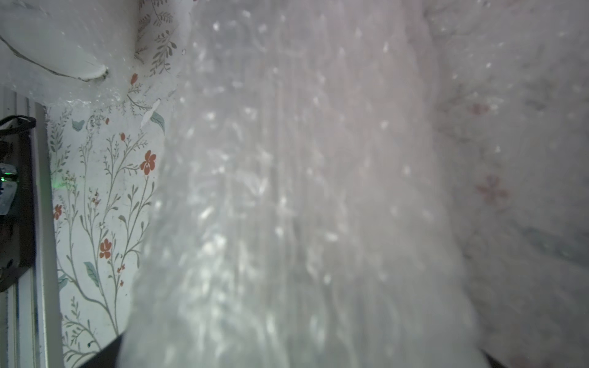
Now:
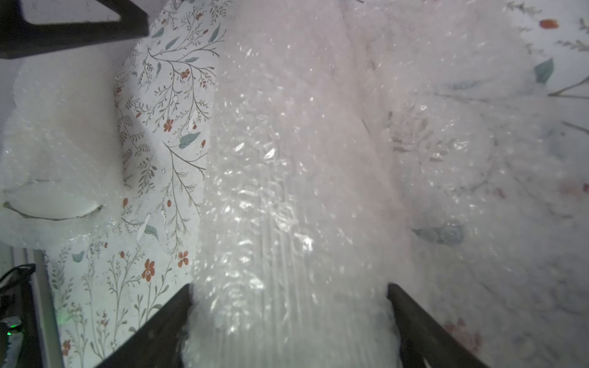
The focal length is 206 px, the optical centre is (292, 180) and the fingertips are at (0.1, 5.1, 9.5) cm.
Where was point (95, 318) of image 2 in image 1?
[87, 193]
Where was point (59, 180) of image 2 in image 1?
[52, 11]
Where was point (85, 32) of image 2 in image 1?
out of view
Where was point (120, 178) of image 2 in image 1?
[131, 44]
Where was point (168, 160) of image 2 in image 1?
[191, 39]
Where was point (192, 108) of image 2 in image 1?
out of view
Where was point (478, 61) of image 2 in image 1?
out of view
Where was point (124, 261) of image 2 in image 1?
[124, 145]
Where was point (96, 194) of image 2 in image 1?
[97, 49]
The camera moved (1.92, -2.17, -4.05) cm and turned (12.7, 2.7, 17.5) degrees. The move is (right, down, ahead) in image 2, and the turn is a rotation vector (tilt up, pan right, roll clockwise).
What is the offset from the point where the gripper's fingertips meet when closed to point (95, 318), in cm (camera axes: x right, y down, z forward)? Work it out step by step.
Match in image 1: (87, 193)
Lens distortion: small
With the camera's turn undone = (87, 193) rotated by (-12.7, -2.7, -17.5) degrees = (72, 314)
Shift in x = 72 - 95 = -23 px
Pixels from centre = 72 - 292 = -220 px
Depth = (focal length * move right - pixels from centre * move ahead) / shift = (206 * 1.92 - (-220) * (-4.05)) / (-23) = (395.52 - 891) / (-23) = -495.48 / (-23) = 21.5 cm
Right of the camera ≈ -20.6 cm
Down from the camera ≈ 13.5 cm
From the fingertips = (right, down, depth) - fingertips = (-20.6, 13.5, 21.5) - (0.1, 5.1, 9.5) = (-20.7, 8.4, 12.0) cm
If I closed now, would that point be between the fingertips? no
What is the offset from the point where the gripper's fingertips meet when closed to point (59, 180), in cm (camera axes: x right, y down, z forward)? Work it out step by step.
Match in image 1: (52, 11)
Lens distortion: small, but non-square pixels can throw off triangulation
Depth by eye ≈ 20.0 cm
Right of the camera = (x - centre x) * depth / focal length = (59 - 292) * 20.0 / 206 = -22.6 cm
Down from the camera = (y - centre y) * depth / focal length = (180 - 180) * 20.0 / 206 = 0.0 cm
From the fingertips = (right, down, depth) - fingertips = (-22.6, 0.0, 20.0) - (0.1, 5.1, 9.5) = (-22.7, -5.1, 10.5) cm
If I closed now, would that point be between the fingertips? no
